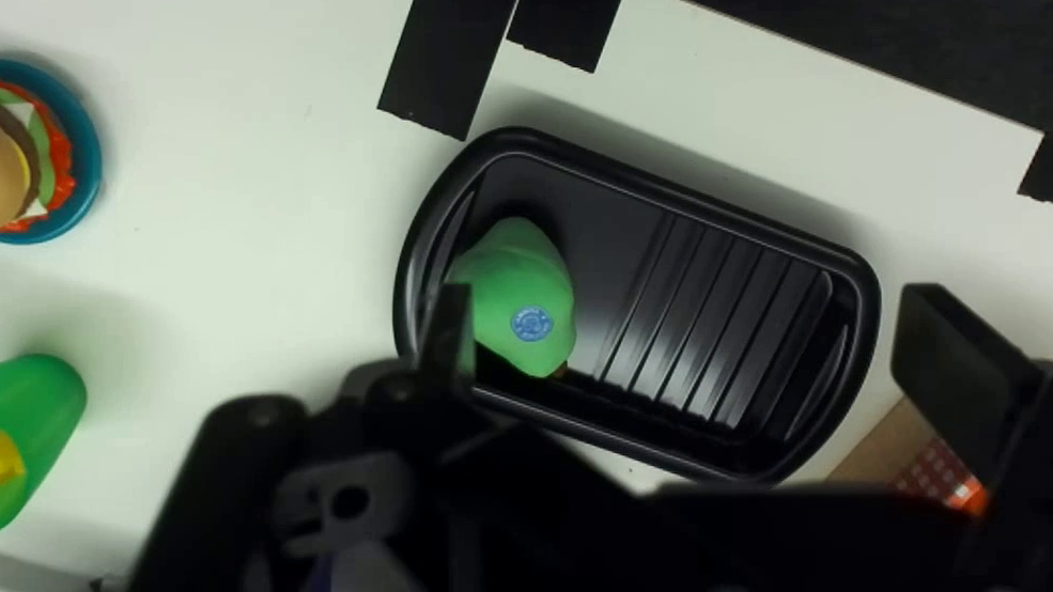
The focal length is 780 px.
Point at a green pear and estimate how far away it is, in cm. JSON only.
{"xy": [526, 277], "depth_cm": 38.0}
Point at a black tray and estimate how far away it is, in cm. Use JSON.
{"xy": [729, 305], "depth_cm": 44.1}
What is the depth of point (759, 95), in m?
0.417
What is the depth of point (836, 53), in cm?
42.3
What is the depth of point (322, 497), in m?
0.112
